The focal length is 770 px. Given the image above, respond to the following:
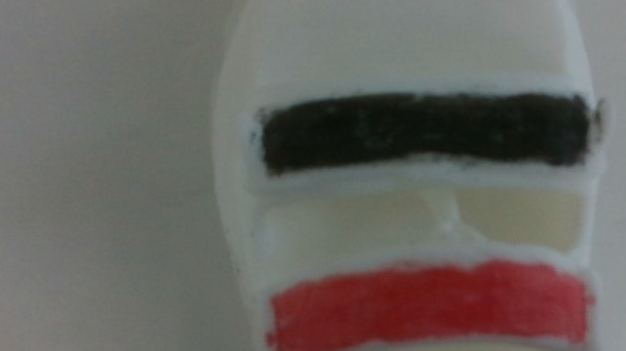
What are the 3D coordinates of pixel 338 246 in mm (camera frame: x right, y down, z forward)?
(3, 9, 97)

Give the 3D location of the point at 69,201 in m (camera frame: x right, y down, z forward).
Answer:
(-0.043, 0.005, 0.143)

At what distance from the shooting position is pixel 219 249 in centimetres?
14.5

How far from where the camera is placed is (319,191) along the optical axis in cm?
9.8

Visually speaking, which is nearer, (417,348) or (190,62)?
(417,348)

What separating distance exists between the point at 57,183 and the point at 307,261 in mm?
63

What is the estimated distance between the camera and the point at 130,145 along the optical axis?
0.140m

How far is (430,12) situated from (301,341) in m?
0.045

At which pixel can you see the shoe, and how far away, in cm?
(411, 201), 9.4 cm

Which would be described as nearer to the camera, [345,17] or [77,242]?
[345,17]

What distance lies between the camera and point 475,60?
9.7 centimetres

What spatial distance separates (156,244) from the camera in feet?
0.476

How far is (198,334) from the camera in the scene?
0.489 feet

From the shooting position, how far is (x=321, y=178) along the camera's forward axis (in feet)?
0.319

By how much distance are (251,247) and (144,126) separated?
0.144 ft

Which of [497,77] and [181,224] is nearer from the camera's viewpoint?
[497,77]

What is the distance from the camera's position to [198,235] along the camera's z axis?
0.145 m

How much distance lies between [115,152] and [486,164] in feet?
0.241
